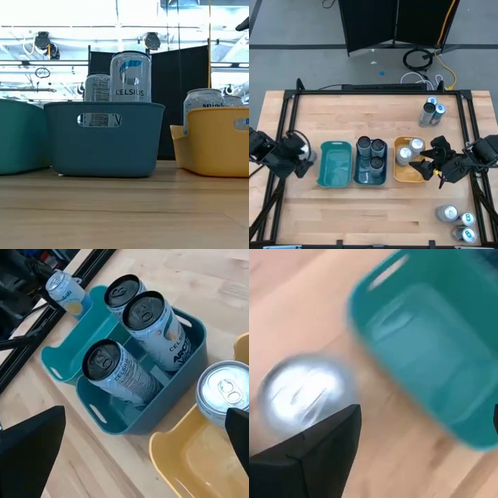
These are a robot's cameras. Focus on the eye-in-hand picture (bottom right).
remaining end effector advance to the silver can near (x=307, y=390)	35 millimeters.
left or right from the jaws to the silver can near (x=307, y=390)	Left.
